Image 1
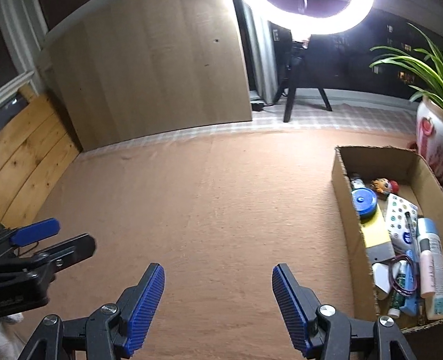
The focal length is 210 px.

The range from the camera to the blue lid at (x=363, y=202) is 24.0cm.
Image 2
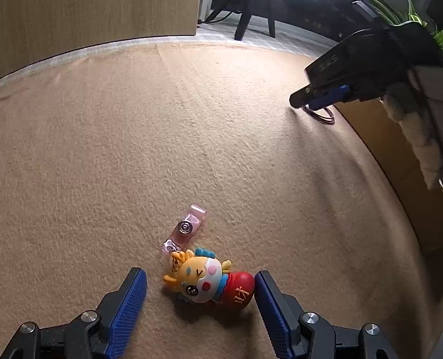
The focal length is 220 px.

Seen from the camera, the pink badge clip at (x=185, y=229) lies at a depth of 12.8cm.
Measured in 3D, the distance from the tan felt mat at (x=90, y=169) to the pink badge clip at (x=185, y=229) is 8.6cm.
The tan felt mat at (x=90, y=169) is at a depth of 14.5cm.
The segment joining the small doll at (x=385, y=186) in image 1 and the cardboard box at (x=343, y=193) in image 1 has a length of 8.7cm.
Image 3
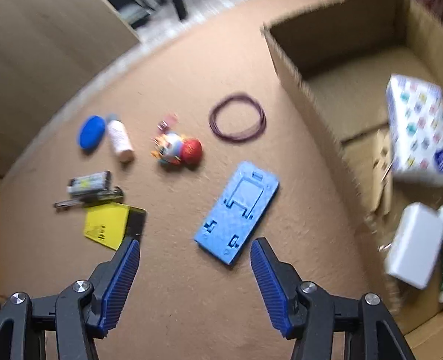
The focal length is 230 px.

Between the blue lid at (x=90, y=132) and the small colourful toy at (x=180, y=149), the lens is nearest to the small colourful toy.
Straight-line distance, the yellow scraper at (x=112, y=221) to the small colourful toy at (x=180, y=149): 11.0cm.
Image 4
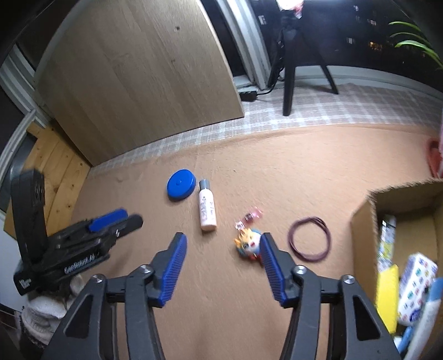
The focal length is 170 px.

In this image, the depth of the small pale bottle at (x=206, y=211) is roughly 21.5cm.
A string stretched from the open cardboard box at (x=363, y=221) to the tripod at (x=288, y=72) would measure 24.5cm.
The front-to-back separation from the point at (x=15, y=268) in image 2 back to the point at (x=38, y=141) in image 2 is 5.9cm.
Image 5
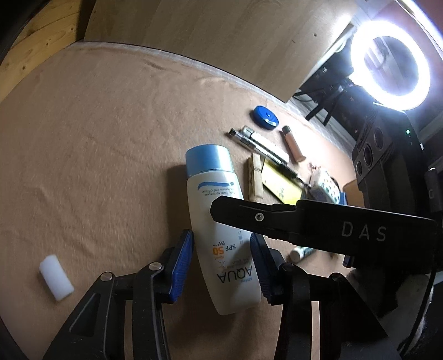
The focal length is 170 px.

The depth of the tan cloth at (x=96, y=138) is 13.0cm.
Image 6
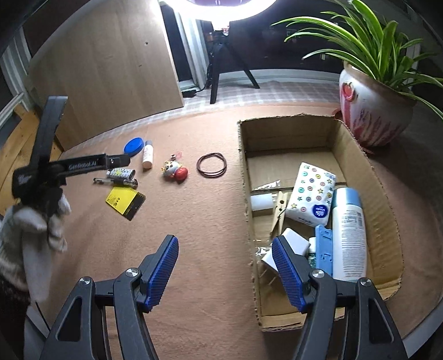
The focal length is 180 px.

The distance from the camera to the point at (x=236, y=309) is 15.8cm.
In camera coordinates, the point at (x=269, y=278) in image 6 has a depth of 17.1cm.
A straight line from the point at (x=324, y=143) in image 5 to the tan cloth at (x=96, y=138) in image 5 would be 47.4cm long.
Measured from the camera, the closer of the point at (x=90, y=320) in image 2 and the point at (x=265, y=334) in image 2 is the point at (x=90, y=320) in image 2.
